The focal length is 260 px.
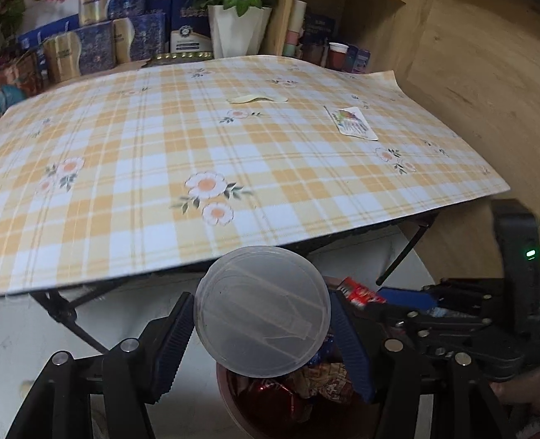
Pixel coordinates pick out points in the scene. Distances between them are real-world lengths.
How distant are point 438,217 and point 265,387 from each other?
0.813 metres

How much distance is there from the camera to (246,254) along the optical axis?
0.445 feet

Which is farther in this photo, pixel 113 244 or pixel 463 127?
pixel 463 127

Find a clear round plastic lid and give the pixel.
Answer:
[262,311]

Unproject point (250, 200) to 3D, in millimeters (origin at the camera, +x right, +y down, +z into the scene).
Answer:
(-17, -17, 232)

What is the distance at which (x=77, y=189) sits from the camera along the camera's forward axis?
0.673ft

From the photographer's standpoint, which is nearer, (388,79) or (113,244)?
(113,244)

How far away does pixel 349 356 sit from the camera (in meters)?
0.081

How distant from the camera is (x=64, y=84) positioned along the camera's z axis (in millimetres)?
499

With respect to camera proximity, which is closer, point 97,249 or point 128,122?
point 97,249

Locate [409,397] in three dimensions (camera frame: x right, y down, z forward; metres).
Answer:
(0.038, 0.047, 0.048)

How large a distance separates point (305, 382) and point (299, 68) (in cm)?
73.0

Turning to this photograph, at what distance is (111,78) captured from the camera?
0.431 meters

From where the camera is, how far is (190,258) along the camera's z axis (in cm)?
18.1

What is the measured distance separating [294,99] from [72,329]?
569 mm

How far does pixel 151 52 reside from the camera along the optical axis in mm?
637

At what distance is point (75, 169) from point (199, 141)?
153 mm

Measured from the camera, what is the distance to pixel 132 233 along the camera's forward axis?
185 millimetres
